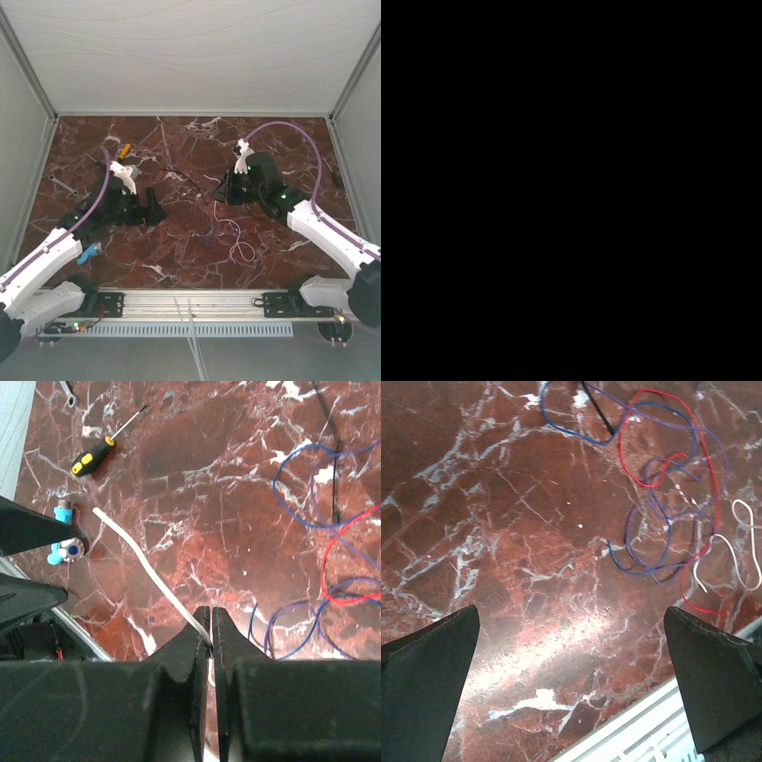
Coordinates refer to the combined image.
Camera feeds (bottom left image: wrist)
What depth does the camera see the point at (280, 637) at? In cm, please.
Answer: 30.3 cm
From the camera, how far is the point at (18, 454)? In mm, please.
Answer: 635 mm
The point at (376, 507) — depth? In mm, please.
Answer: 246 mm
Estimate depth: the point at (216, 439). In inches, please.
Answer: 13.7 in
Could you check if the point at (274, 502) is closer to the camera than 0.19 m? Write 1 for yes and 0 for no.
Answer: 0
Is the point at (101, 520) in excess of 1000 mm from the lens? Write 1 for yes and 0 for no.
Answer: 0
